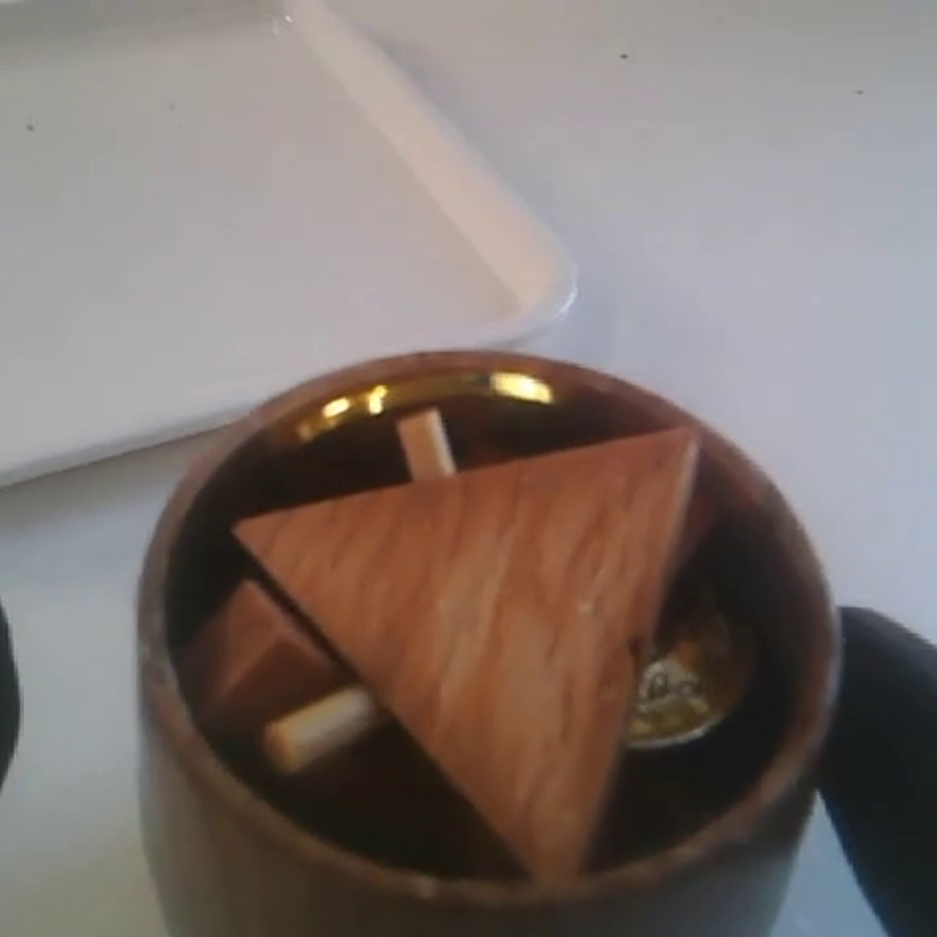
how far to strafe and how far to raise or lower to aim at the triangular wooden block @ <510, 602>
right: 0.008m, up: 0.028m
